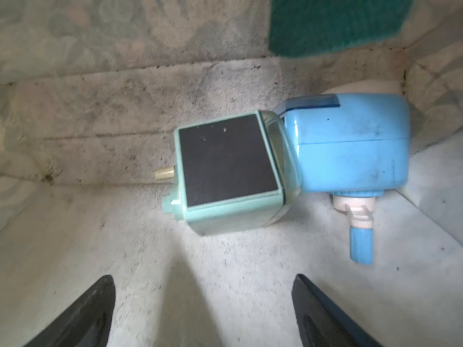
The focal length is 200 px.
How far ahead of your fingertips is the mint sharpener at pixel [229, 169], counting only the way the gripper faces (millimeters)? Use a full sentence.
Along where the gripper points, the separation between its tips and the mint sharpener at pixel [229, 169] is 28 millimeters.
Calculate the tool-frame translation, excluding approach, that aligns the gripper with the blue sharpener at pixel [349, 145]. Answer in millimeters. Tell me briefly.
Go 79 millimeters to the right and 52 millimeters up.
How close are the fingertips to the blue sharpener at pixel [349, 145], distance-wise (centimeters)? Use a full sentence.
From the end effector fingertips to the blue sharpener at pixel [349, 145] it is 10.6 centimeters.
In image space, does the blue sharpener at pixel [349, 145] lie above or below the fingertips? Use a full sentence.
In the photo, the blue sharpener at pixel [349, 145] is above the fingertips.
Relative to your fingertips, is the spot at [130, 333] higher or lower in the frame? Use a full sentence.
In the frame, the spot at [130, 333] appears lower than the fingertips.
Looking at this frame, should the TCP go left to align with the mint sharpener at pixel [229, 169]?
no
